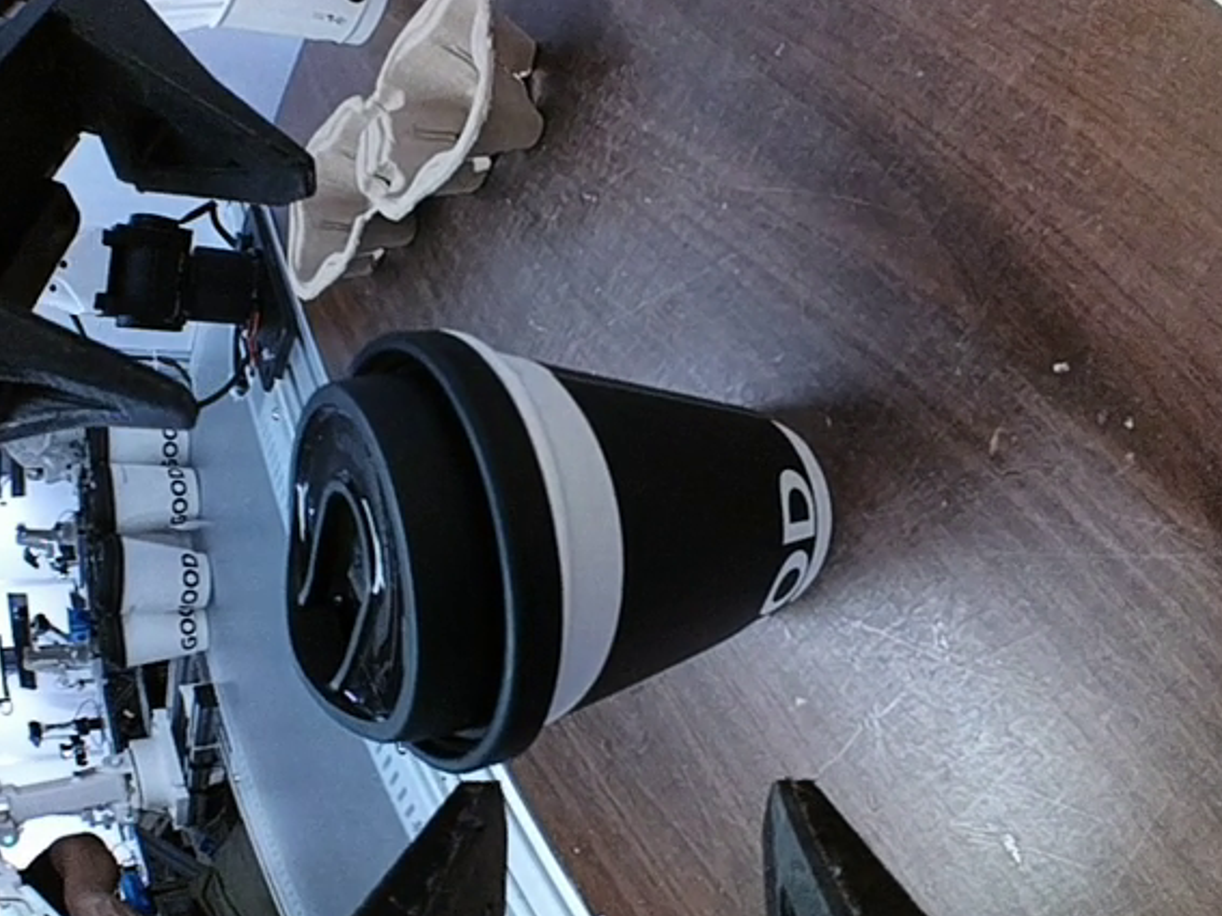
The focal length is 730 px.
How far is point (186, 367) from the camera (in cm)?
77.5
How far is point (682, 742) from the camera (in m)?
0.234
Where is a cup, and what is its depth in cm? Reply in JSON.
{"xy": [522, 533], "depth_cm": 11.1}
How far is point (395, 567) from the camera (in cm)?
11.1
